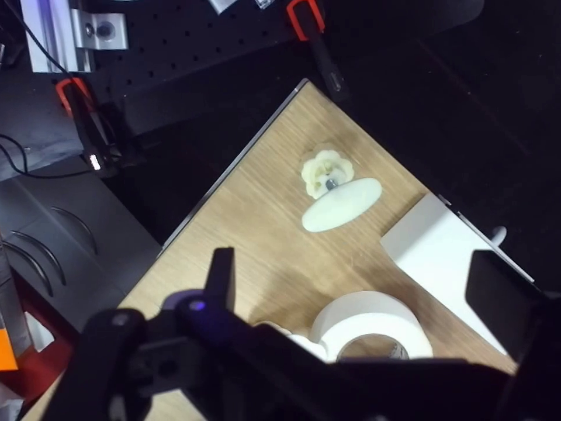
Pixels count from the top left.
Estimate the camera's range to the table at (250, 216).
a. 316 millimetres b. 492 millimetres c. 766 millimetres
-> b. 492 millimetres
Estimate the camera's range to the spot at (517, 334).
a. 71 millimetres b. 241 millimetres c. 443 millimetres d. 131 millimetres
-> d. 131 millimetres
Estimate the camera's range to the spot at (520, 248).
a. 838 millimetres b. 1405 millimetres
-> b. 1405 millimetres
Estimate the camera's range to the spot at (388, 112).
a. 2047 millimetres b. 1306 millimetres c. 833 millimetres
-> b. 1306 millimetres
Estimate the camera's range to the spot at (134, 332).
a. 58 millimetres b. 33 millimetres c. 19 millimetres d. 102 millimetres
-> d. 102 millimetres
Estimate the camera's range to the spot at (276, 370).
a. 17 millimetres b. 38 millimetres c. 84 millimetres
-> c. 84 millimetres
